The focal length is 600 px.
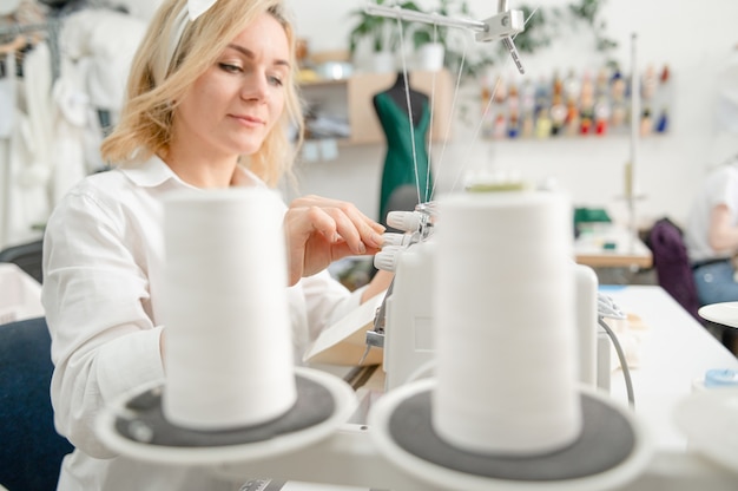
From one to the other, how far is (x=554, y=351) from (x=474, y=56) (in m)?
3.63

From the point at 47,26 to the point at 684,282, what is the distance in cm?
325

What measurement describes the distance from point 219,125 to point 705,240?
2.31 m

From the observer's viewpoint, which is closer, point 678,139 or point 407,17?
point 407,17

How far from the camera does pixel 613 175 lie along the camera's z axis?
3695 mm

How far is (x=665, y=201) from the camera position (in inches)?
144

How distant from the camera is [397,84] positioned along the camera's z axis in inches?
132

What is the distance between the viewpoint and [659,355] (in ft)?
3.56

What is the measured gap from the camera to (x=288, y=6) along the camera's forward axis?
113 cm

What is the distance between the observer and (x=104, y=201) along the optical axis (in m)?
0.96

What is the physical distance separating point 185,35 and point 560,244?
0.85 m

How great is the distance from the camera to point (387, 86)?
3590mm

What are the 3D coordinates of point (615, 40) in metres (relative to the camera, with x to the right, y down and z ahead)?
(1.48, -1.22, 3.59)

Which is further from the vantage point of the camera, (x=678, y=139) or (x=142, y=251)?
(x=678, y=139)

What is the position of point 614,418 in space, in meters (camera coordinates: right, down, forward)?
(0.16, 0.11, 0.39)

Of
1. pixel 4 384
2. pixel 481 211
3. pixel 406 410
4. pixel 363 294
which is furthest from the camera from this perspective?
pixel 363 294

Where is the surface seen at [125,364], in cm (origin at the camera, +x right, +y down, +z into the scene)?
(-27, 13, 66)

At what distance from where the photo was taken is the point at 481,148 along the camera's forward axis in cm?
386

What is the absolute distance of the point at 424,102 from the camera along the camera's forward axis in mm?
3322

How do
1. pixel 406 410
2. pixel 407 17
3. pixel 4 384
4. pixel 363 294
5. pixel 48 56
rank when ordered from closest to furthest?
pixel 406 410 → pixel 407 17 → pixel 4 384 → pixel 363 294 → pixel 48 56

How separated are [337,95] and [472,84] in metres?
0.89

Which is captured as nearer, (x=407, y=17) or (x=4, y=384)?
(x=407, y=17)

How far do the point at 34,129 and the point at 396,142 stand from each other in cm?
185
